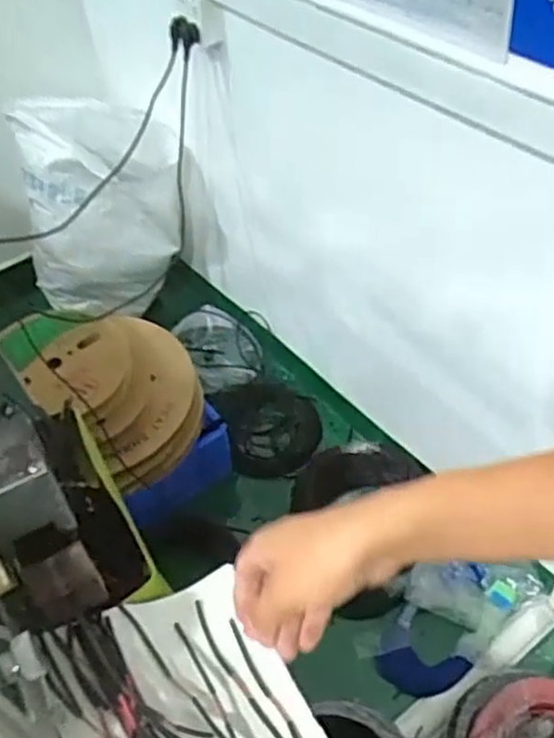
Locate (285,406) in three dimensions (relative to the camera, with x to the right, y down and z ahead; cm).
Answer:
(2.2, 9.5, 177.8)

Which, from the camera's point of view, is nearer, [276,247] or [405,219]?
[405,219]

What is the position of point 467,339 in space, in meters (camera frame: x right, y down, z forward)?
(0.342, -0.053, 1.276)

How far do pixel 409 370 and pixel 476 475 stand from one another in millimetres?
1015

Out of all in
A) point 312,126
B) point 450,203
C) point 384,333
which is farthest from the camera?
point 384,333

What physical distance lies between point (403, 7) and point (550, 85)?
0.783 feet

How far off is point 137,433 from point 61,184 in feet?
2.203

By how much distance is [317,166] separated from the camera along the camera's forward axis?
1.274 metres

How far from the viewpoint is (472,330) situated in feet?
4.127

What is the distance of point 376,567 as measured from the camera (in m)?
0.432

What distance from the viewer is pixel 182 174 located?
5.646ft

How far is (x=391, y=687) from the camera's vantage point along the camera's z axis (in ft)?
4.345

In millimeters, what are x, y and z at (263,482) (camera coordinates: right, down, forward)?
(-33, 278, 1732)

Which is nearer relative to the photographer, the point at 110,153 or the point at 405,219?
the point at 405,219

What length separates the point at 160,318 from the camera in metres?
2.199

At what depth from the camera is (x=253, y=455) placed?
171.6 centimetres

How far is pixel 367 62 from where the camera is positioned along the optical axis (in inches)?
39.39

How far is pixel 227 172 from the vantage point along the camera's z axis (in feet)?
5.110

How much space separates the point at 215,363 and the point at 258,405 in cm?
15.6

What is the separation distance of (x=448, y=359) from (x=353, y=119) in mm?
469

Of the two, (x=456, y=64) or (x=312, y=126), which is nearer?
(x=456, y=64)

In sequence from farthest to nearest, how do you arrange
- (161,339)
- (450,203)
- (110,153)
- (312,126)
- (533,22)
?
(110,153) > (161,339) > (312,126) > (450,203) > (533,22)

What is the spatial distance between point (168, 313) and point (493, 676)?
1.365 m
